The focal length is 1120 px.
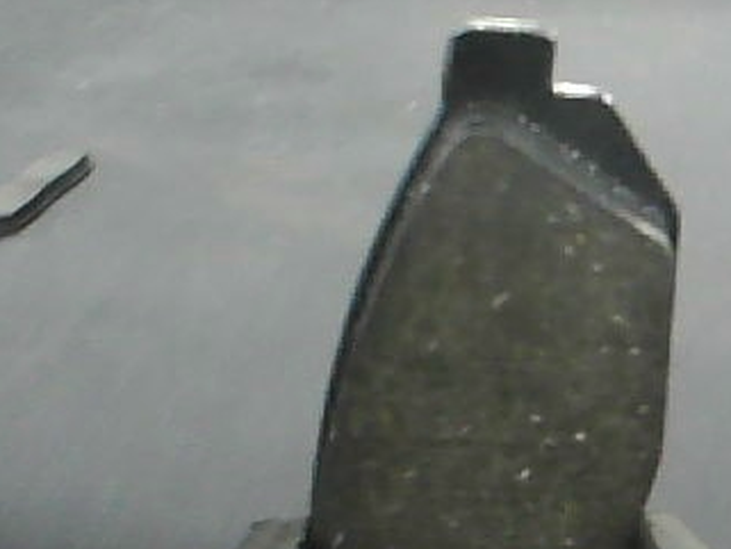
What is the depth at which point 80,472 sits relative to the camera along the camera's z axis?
0.559 meters

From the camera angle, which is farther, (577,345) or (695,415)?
(695,415)

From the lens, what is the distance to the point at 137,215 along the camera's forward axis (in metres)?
0.756

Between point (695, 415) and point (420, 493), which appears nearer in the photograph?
point (420, 493)

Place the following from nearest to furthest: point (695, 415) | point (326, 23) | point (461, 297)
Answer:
point (461, 297)
point (695, 415)
point (326, 23)

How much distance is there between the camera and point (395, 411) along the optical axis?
11.1cm

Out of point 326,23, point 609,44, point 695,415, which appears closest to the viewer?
point 695,415

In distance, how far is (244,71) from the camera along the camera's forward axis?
0.942 m

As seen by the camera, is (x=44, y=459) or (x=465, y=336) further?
(x=44, y=459)

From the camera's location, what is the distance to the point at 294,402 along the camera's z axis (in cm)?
58.1

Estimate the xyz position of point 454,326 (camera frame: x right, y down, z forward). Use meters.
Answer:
(0.009, 0.005, 0.109)

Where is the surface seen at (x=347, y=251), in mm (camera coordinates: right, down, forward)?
(-11, -14, 688)

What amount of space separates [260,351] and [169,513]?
0.382 feet

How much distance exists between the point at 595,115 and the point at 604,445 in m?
0.033

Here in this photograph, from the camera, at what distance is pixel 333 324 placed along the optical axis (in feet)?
2.076

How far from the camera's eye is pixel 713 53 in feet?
2.940

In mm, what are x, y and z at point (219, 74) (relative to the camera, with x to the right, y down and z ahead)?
(-118, -163, 941)

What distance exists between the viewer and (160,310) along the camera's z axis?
66.1cm

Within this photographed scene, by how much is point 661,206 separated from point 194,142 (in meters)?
0.755

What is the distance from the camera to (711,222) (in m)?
0.682

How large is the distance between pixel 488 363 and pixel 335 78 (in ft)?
2.708

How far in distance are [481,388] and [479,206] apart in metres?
0.018
